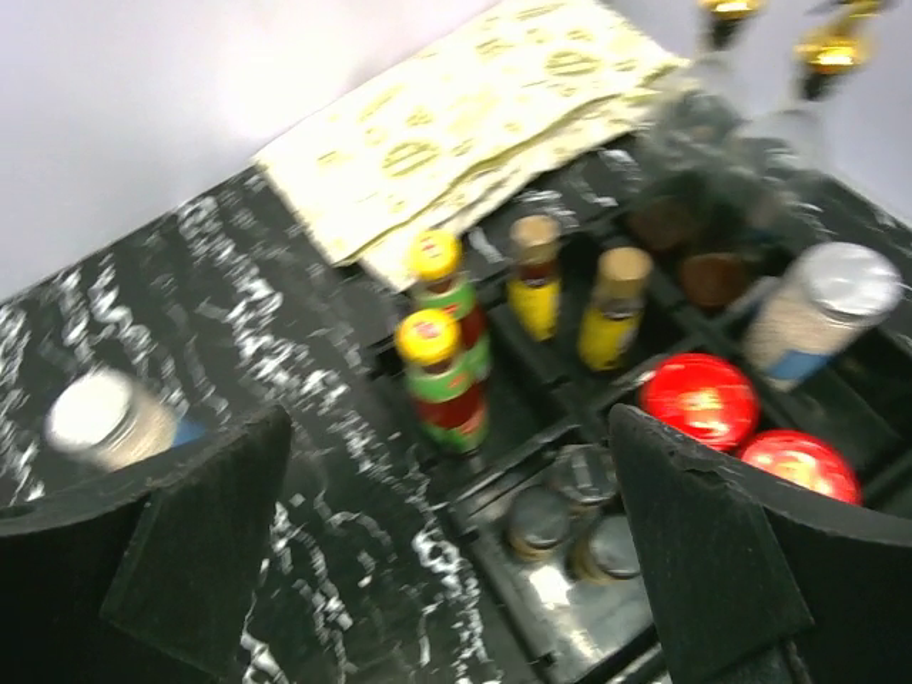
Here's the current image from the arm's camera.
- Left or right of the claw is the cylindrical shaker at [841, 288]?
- right
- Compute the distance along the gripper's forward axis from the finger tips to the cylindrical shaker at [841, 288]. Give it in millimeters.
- 182 mm
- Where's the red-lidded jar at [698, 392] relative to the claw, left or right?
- right
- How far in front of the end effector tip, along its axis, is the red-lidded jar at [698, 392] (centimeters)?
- 12.5 cm
